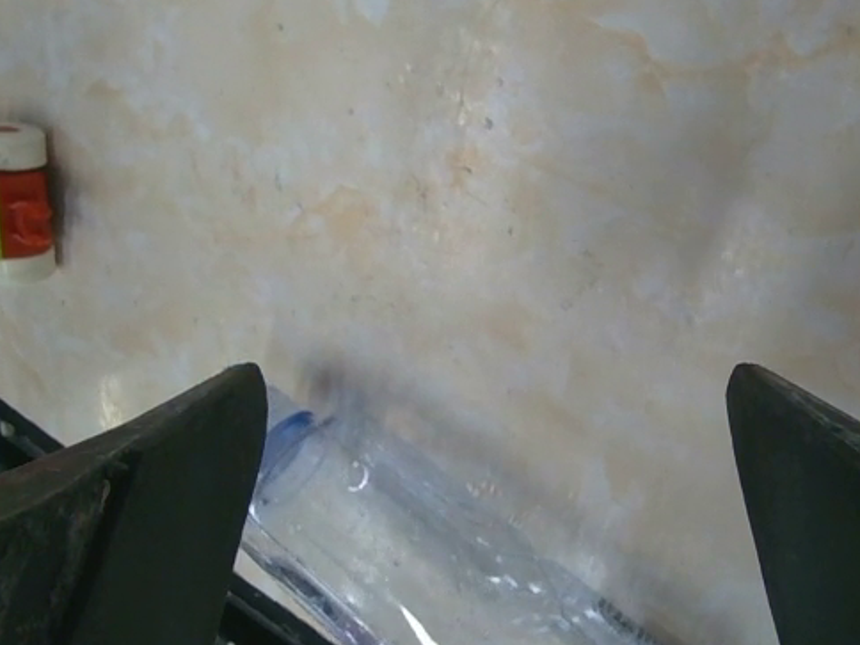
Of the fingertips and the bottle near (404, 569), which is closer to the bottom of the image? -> the bottle near (404, 569)
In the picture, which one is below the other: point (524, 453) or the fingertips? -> point (524, 453)
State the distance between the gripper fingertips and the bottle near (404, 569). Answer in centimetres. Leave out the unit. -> 16
